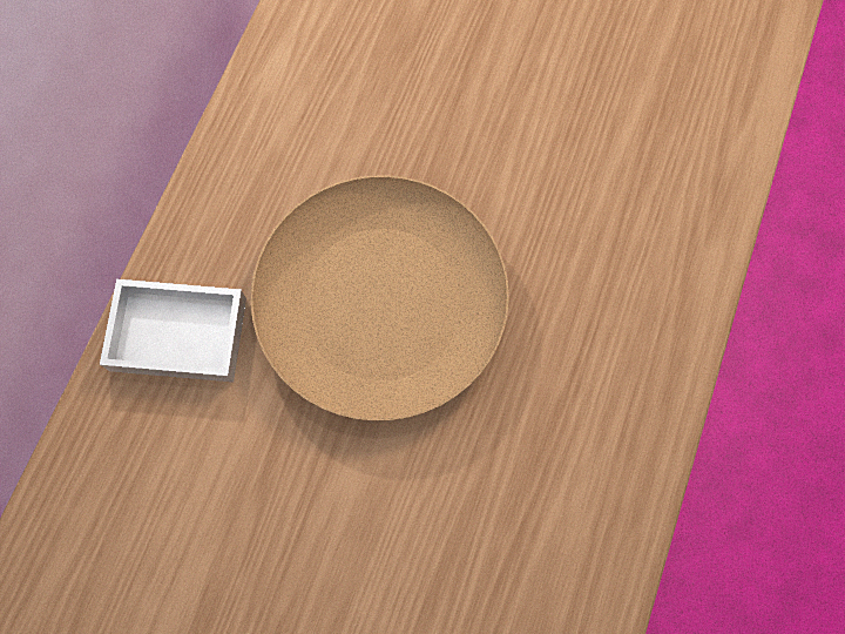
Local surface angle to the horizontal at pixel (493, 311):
37 degrees
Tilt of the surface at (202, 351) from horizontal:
0 degrees
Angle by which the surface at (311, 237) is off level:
25 degrees
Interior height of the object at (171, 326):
22 millimetres
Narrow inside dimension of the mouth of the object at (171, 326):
73 millimetres
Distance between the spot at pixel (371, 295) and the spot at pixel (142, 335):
226 millimetres
